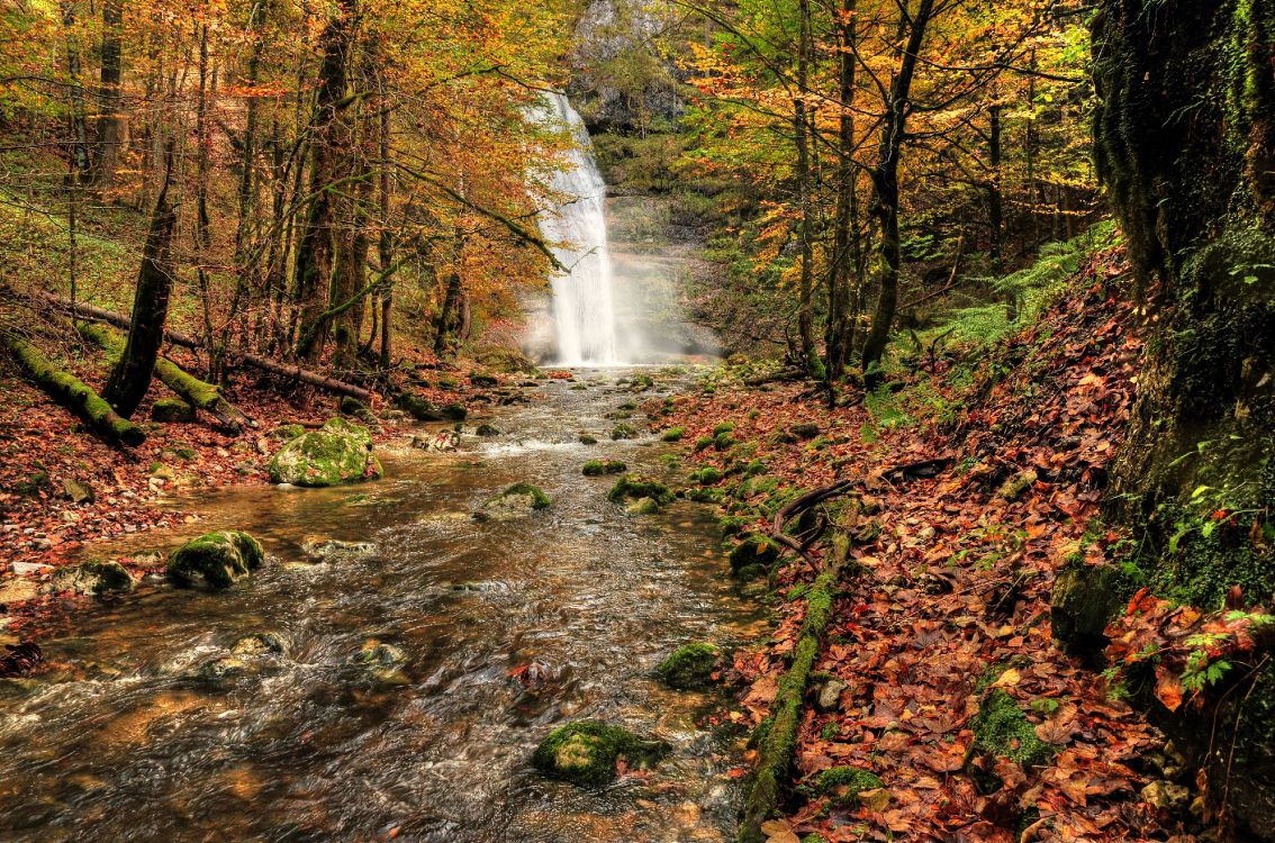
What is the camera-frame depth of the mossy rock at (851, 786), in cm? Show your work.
Edges: (811, 784), (882, 784)
Actual span parallel to the image plane ~ 34.1 cm
Apparent span = 882 - 811 = 71 px
Focal length ~ 640 px
Depth = focal length * actual span / apparent span = 640 * 34.1 / 71 = 307.4 cm
